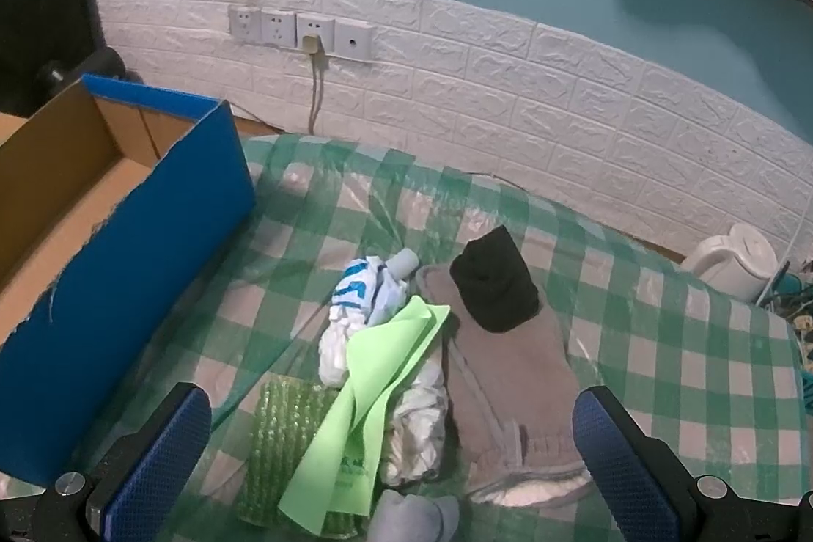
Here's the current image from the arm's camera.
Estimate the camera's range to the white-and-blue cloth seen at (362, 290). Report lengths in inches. 12 inches, roughly.
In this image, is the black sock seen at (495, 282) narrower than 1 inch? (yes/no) No.
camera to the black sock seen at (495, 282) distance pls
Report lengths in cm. Somewhere near 30 centimeters.
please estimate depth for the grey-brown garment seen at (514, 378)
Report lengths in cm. About 30 centimeters from the camera.
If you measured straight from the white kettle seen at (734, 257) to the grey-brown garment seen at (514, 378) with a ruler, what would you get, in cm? Somewhere around 58 centimeters.
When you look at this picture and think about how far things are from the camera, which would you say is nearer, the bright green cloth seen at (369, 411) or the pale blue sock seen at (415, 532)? The pale blue sock is closest.
